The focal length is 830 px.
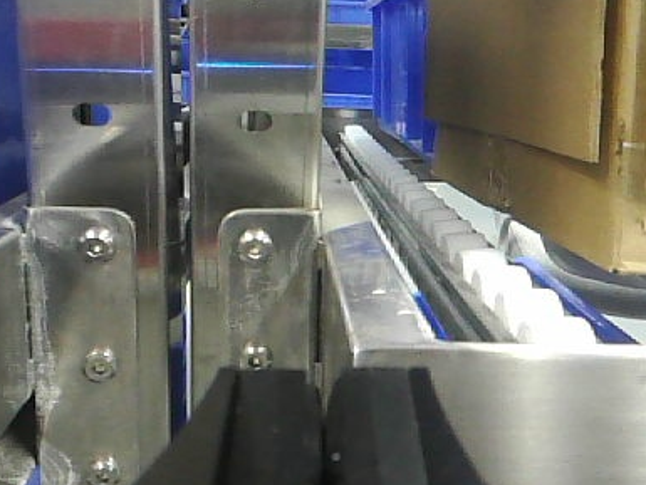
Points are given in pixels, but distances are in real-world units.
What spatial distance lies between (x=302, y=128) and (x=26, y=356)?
138 millimetres

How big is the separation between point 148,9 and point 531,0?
0.740 ft

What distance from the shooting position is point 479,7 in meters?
0.515

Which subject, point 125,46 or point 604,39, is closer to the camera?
point 125,46

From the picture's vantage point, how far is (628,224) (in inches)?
14.06

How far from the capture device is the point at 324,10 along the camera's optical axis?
1.003 feet

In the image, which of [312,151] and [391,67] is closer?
[312,151]

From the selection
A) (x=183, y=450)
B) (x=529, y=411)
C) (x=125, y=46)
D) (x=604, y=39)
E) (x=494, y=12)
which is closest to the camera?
(x=183, y=450)

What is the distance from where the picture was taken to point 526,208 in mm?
437

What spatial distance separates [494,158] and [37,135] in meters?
0.284

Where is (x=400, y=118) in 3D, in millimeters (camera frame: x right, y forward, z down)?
(98, 1038, -157)

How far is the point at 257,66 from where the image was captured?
0.289 meters

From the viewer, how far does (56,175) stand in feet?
0.932

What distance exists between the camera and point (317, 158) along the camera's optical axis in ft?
1.096

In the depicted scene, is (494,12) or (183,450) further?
(494,12)

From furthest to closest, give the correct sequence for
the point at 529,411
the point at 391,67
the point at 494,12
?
the point at 391,67 → the point at 494,12 → the point at 529,411

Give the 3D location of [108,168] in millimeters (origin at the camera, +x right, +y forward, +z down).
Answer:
(-75, 285, -26)

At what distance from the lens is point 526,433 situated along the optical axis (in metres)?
0.203

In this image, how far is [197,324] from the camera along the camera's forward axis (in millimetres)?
332

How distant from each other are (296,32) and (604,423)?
6.63 inches

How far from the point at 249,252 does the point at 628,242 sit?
0.542 feet

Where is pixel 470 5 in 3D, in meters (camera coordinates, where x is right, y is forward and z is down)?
(0.097, 0.538, -0.156)

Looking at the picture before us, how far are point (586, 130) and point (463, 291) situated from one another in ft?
0.429
